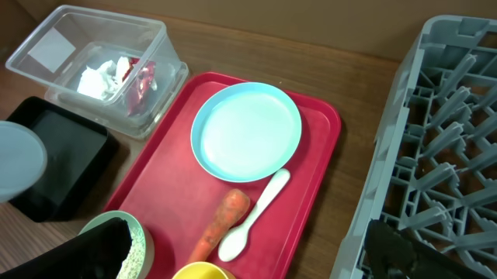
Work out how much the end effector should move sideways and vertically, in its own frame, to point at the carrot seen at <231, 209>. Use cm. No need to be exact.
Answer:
You'd move 2 centimeters left and 16 centimeters down.
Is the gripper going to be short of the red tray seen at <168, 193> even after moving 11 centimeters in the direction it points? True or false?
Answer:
true
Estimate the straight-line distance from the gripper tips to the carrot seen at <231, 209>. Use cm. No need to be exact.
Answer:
roughly 25 centimeters
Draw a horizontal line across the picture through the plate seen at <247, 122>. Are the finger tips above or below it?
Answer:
The finger tips appear below the plate seen at <247, 122> in the picture.
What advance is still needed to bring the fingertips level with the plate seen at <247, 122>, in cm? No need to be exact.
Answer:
About 34 centimeters.
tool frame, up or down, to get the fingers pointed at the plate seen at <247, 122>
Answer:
Go down.
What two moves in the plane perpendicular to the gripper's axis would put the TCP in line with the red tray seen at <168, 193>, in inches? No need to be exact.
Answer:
Move 5 inches left and 7 inches down.
